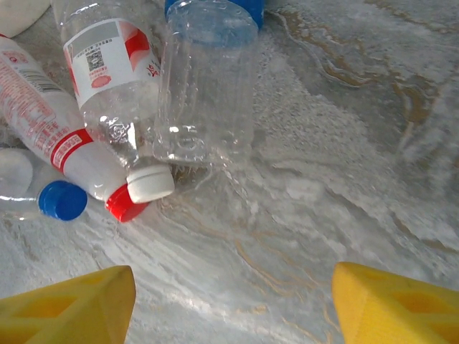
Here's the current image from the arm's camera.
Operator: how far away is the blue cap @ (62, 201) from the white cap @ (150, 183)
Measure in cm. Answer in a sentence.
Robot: They're about 8.0 cm apart.
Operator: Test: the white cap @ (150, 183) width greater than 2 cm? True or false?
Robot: true
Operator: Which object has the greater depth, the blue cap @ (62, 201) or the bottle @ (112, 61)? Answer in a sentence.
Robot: The blue cap is further.
